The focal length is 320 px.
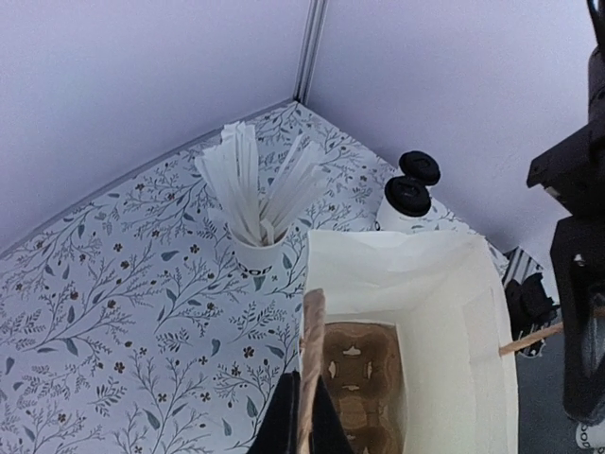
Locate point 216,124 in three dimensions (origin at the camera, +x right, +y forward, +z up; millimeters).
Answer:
(-203, 747, 240)

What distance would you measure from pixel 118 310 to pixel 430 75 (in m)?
0.761

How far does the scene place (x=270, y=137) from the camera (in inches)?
29.46

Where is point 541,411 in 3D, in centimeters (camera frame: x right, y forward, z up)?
(46.3, 42.3, -36.3)

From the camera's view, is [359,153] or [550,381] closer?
[550,381]

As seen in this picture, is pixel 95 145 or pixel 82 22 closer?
pixel 82 22

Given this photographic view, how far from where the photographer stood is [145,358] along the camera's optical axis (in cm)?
40.6

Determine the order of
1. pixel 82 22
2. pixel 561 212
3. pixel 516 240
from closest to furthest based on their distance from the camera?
pixel 82 22 < pixel 561 212 < pixel 516 240

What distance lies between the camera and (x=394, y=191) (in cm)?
53.1

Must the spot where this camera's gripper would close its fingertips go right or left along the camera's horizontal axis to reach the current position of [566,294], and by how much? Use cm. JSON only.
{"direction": "right", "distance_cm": 11.6}

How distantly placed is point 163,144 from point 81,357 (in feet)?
1.523

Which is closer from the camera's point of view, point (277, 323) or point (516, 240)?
point (277, 323)

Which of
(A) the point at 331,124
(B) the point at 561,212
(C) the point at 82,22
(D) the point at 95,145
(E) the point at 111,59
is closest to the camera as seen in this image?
(C) the point at 82,22

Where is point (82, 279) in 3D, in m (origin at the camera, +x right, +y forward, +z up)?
(-0.368, 0.456, -0.096)

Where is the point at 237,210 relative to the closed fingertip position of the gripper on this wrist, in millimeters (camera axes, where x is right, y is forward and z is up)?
(-84, 333, 68)

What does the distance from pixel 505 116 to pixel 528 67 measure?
12.0 cm

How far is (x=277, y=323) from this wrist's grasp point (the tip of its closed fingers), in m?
0.401

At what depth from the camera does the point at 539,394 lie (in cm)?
44.5

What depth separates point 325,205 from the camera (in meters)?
0.644

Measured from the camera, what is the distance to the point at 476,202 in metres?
0.707

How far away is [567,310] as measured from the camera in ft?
0.329

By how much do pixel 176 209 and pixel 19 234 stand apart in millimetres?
341

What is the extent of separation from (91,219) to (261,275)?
347mm

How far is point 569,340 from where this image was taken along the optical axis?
0.093m

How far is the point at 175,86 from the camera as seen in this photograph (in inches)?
22.87

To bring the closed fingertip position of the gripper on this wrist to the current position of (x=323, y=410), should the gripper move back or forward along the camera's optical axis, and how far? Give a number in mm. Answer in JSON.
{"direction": "back", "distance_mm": 24}

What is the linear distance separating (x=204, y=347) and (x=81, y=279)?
247 mm
